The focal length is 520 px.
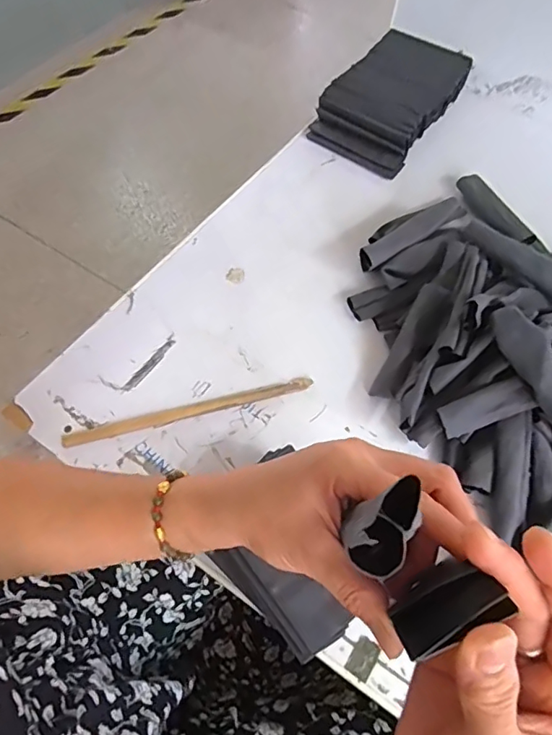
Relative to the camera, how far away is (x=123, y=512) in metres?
0.312

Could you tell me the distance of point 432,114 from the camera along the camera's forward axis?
2.674 feet

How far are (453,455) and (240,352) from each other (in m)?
0.261

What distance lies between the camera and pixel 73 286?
1.687 m

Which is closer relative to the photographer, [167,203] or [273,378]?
[273,378]

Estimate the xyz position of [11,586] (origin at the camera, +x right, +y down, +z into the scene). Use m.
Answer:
(-0.231, 0.191, 0.456)

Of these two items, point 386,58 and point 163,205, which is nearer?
point 386,58

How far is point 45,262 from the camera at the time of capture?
167.6 cm

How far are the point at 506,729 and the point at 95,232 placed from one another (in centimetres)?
180.3

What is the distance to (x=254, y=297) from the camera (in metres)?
0.660

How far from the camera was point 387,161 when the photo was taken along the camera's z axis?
79.0 cm

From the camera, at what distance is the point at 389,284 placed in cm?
65.1

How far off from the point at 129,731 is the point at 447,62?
3.176 feet

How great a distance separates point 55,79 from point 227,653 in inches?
91.92

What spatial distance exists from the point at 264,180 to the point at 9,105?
192.5 cm

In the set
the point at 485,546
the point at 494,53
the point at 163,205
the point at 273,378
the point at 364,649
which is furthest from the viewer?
the point at 163,205

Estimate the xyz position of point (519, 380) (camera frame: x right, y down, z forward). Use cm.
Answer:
(24.2, 1.3, 51.9)

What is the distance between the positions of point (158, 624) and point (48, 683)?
197 millimetres

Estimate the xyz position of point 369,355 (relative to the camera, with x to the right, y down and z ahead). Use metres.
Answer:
(0.111, -0.014, 0.618)

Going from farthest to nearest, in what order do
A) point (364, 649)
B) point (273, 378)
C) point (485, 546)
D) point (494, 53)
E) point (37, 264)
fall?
1. point (37, 264)
2. point (494, 53)
3. point (273, 378)
4. point (364, 649)
5. point (485, 546)

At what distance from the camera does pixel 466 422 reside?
1.718 feet

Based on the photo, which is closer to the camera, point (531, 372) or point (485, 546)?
point (485, 546)

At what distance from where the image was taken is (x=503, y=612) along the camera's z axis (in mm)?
193
